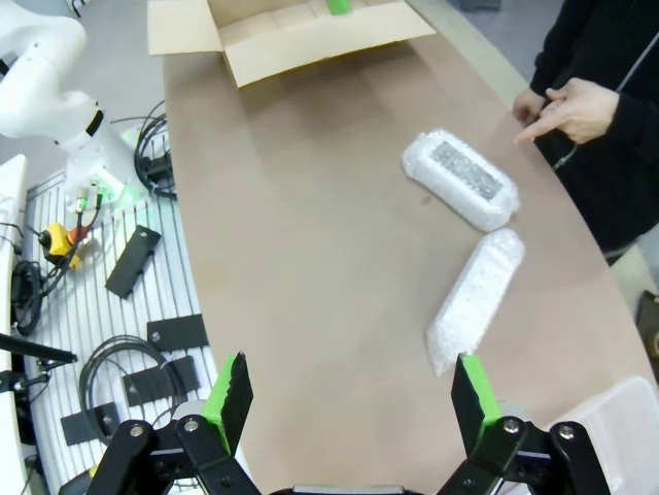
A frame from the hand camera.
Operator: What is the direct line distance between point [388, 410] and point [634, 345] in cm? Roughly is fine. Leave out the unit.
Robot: 40
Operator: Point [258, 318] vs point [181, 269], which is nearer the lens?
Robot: point [258, 318]
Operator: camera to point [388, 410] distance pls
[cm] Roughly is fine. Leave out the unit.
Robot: 43
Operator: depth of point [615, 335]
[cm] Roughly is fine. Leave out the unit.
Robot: 43
